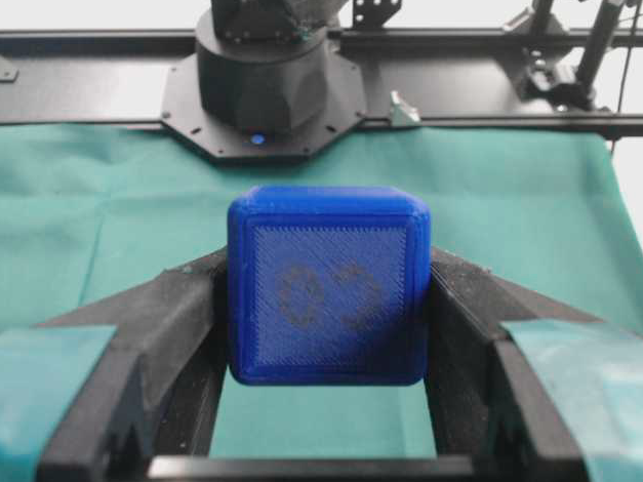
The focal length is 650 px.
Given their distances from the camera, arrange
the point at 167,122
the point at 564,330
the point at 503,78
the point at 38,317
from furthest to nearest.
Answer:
1. the point at 503,78
2. the point at 167,122
3. the point at 38,317
4. the point at 564,330

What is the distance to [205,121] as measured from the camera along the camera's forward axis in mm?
603

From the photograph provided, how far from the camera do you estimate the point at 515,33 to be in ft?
2.431

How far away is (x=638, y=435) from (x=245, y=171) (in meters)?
0.520

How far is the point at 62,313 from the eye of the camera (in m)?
0.485

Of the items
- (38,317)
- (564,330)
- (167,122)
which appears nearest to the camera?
(564,330)

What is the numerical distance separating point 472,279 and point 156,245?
43.0 cm

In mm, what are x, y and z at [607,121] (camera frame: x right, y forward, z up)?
(281, 643, 118)

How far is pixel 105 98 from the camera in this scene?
0.659 m

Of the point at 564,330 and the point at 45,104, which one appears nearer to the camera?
the point at 564,330

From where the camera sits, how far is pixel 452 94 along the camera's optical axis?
26.86 inches

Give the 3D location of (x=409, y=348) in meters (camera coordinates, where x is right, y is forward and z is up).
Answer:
(0.018, 0.134, -0.022)

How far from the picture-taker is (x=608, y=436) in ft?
0.289

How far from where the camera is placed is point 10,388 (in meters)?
0.089

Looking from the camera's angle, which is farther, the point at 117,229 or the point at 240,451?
the point at 117,229

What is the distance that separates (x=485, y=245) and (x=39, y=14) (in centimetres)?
58.7

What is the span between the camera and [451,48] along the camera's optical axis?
2.424 ft

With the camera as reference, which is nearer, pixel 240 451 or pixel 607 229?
pixel 240 451

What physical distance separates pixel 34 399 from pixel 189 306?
0.035m

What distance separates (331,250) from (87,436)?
2.27 inches

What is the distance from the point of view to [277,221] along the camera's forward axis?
0.416 ft

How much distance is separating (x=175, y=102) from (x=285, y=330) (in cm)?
52.9

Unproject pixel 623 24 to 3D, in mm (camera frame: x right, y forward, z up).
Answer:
(345, 745, 248)
